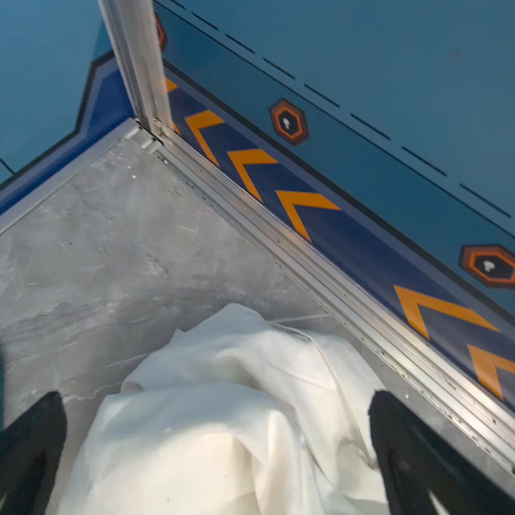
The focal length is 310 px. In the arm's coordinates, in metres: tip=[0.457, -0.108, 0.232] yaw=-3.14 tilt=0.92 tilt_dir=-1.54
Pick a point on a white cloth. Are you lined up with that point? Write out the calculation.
White cloth: at (231, 427)
Going straight down, the gripper lands at: (219, 398)
Gap right in the picture ≈ 0.007 m
Gap up in the picture ≈ -0.013 m
Picture right, in the arm's axes = (cos(yaw), sin(yaw)) = (cos(-3.14), sin(-3.14)) = (-1.000, -0.002)
Picture up, in the arm's axes = (-sin(yaw), cos(yaw)) = (0.002, -1.000)
Move = gap right × picture right + gap up × picture up = 0.007 × (-1.000, -0.002) + (-0.013) × (0.002, -1.000) = (-0.007, 0.013) m
New position = tip + move = (0.457, -0.108) + (-0.007, 0.013) = (0.450, -0.095) m
Distance to move = √((-0.007)² + 0.013²) = 0.015 m
Lined up (within 0.02 m)? 0.015 < 0.02, so yes
